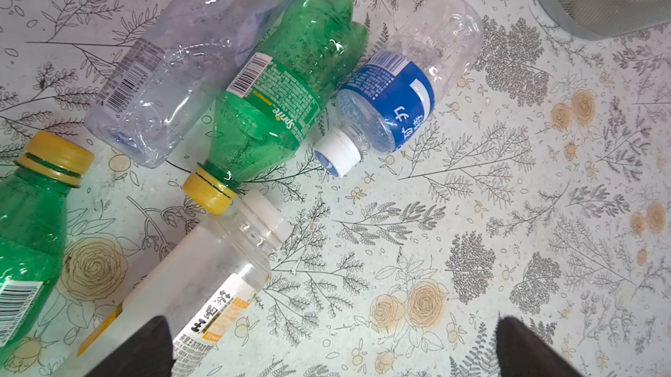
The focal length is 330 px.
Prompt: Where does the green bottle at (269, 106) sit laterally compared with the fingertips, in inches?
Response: For the green bottle at (269, 106): 1.5 in left.

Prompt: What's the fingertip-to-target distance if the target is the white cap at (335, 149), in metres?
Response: 0.147 m in a straight line.

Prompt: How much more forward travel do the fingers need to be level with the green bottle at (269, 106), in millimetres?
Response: 130 mm ahead.

